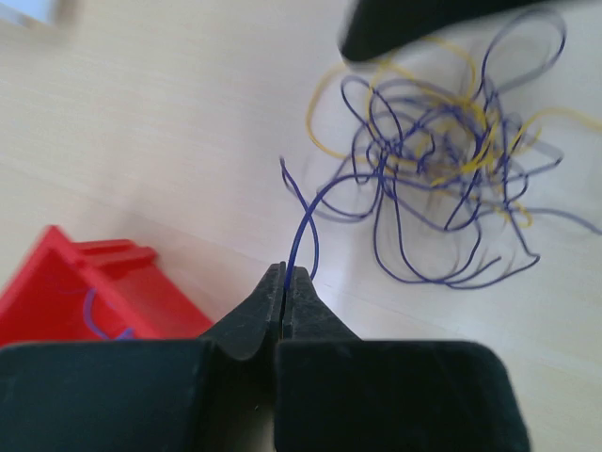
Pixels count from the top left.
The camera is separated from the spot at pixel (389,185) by 10.6 inches.
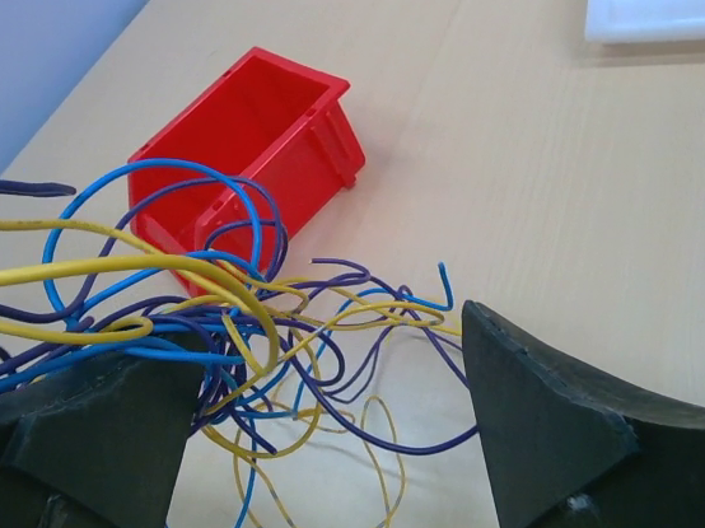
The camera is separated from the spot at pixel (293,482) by 11.4 inches.
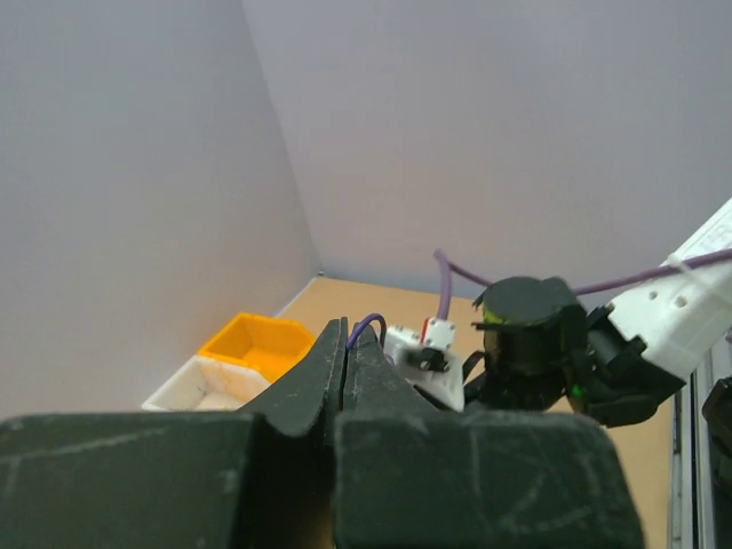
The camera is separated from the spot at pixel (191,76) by 27.7 inches.
